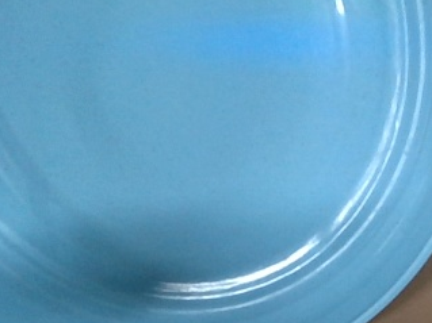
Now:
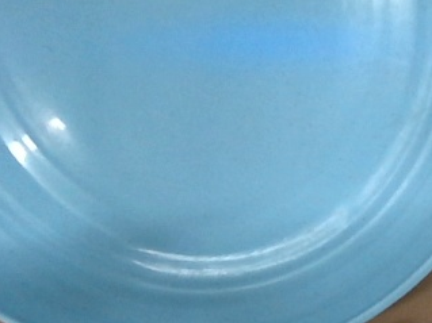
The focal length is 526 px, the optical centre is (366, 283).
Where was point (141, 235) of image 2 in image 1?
[125, 258]
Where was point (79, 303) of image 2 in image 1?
[65, 322]
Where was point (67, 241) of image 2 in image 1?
[54, 263]
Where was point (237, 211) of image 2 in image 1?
[217, 236]
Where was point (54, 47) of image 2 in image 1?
[41, 79]
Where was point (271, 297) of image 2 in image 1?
[249, 318]
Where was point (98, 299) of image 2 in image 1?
[84, 319]
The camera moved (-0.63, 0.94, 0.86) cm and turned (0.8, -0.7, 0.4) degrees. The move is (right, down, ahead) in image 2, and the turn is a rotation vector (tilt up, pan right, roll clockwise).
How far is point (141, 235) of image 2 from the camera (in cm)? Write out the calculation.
In image 1: (125, 258)
Lens distortion: small
Without the rotation = (125, 258) rotated by (-0.8, 0.7, -0.4) degrees = (133, 267)
Parallax in y = 267 - 235 = 32 px
Pixels from centre = 267 - 283 = -16 px
Depth = (focal length × move down - pixels from centre × move ahead) / parallax = (526 × 0.94 - (-16) × 0.86) / 32 = (494.44 - (-13.76)) / 32 = 508.2 / 32 = 15.9 cm
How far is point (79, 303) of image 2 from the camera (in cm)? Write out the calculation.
In image 1: (65, 322)
Lens distortion: small
Without the rotation = (65, 322) rotated by (-0.8, 0.7, -0.4) degrees = (73, 331)
Parallax in y = 331 - 303 = 28 px
Pixels from centre = 331 - 283 = 48 px
Depth = (focal length × move down - pixels from centre × move ahead) / parallax = (526 × 0.94 - 48 × 0.86) / 28 = (494.44 - 41.28) / 28 = 453.16 / 28 = 16.2 cm
